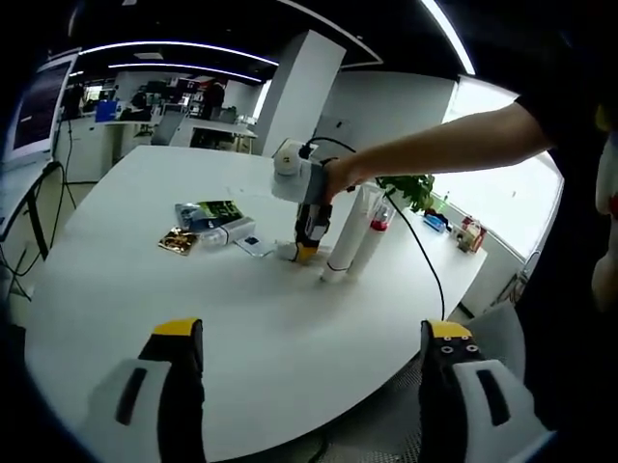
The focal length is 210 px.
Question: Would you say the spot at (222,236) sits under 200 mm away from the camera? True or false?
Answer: False

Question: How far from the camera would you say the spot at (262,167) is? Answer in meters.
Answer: 0.920

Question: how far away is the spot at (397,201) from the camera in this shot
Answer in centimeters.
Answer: 104.8

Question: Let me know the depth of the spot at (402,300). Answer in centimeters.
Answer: 38.9

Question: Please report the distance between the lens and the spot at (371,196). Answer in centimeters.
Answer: 29.8

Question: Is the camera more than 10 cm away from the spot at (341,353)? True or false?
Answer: True

